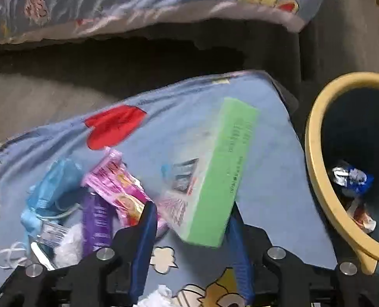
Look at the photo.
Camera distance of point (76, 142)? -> It's roughly 31.7 centimetres from the lens.
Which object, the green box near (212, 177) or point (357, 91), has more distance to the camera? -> Point (357, 91) is deeper.
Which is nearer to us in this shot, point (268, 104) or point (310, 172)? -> Point (310, 172) is closer to the camera.
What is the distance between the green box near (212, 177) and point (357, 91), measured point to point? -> That's roughly 29.3 centimetres.
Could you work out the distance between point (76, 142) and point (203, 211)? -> They're about 27.3 centimetres apart.
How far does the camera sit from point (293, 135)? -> The depth is 26.9 centimetres.
